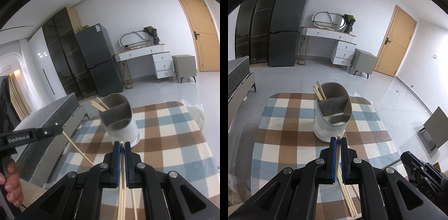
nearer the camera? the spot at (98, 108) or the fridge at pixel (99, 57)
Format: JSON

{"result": "spot at (98, 108)"}

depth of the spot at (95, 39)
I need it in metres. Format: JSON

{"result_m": 1.52}

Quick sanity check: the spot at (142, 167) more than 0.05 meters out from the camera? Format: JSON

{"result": true}

